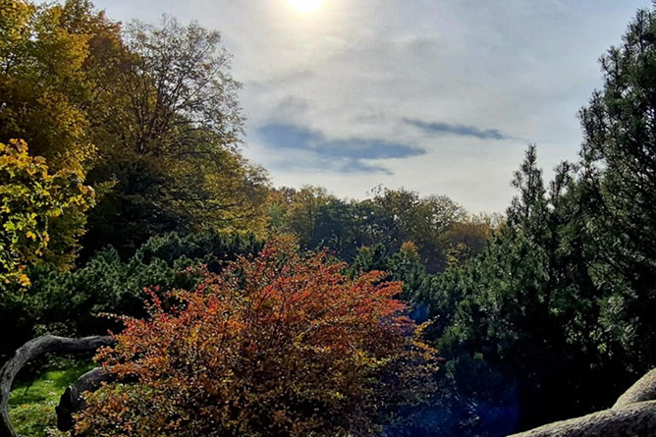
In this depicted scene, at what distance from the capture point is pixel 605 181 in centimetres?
365

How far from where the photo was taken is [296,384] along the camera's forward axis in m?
4.26

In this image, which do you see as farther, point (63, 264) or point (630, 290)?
point (63, 264)

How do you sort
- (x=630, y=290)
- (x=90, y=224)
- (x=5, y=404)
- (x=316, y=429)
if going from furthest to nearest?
(x=90, y=224) > (x=5, y=404) > (x=316, y=429) > (x=630, y=290)

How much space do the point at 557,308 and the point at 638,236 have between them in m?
1.31

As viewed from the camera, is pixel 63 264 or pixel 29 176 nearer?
pixel 29 176

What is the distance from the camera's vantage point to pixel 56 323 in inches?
402

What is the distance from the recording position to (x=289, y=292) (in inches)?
205

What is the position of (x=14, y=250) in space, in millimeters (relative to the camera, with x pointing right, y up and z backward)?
(-4263, -459, -7138)

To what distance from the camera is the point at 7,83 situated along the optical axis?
1226 cm

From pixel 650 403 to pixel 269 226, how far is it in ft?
77.4

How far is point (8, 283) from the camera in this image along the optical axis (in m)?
9.59

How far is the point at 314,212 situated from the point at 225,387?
3756 centimetres

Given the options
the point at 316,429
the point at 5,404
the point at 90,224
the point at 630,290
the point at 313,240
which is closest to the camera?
the point at 630,290

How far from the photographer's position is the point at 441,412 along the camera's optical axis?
531cm

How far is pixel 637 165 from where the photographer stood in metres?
3.34

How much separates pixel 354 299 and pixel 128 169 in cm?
1688

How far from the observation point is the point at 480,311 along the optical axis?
581 centimetres

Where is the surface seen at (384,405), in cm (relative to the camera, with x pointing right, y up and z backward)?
(66, -215, -549)

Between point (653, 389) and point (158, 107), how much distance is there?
21.5 m

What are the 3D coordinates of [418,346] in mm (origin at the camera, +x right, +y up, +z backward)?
(1144, -1592, -5902)

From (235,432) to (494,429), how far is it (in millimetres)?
2665
